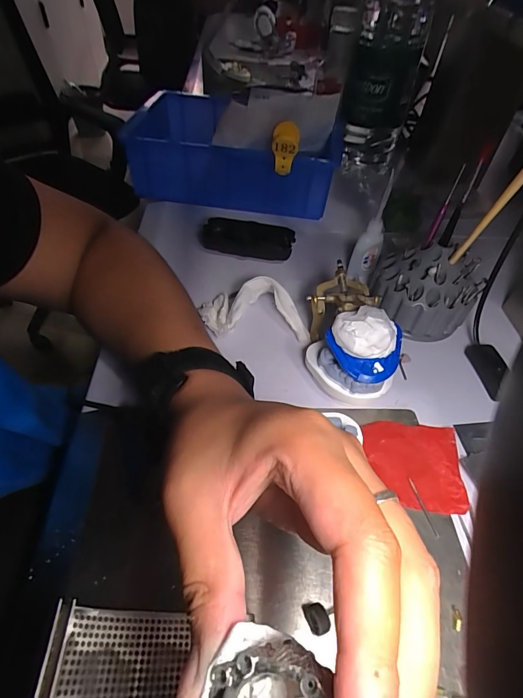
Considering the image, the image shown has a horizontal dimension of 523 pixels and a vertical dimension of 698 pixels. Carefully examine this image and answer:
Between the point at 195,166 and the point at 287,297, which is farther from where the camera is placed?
the point at 195,166

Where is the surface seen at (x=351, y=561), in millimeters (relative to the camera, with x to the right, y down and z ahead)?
(25, 60, 107)

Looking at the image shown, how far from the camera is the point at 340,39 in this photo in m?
0.615

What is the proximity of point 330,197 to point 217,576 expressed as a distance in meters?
0.555

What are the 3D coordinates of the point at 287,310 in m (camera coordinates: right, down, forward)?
(0.026, -0.039, 0.389)

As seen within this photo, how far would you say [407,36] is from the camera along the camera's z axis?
1.624 ft

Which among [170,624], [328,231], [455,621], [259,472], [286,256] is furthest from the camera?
[328,231]

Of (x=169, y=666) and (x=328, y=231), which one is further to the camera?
(x=328, y=231)

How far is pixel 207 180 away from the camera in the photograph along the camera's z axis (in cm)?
51.8

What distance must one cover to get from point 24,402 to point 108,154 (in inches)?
86.41

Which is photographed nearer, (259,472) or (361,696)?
(361,696)

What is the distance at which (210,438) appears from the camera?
16.5 centimetres

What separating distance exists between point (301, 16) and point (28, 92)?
87.0 cm

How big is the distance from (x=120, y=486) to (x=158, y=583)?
0.232 ft

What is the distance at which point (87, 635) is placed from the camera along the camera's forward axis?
7.35 inches

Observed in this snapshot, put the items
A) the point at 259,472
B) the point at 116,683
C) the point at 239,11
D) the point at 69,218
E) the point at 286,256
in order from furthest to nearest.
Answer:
the point at 239,11 → the point at 286,256 → the point at 69,218 → the point at 116,683 → the point at 259,472

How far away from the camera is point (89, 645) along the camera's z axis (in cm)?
18.6

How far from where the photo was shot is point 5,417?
0.289m

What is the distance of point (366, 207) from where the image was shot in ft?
1.901

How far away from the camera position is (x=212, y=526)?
14.3 centimetres

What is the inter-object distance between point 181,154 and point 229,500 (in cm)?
48.7

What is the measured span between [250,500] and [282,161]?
441 millimetres

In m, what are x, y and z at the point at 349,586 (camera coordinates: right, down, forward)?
(0.024, 0.066, 0.105)
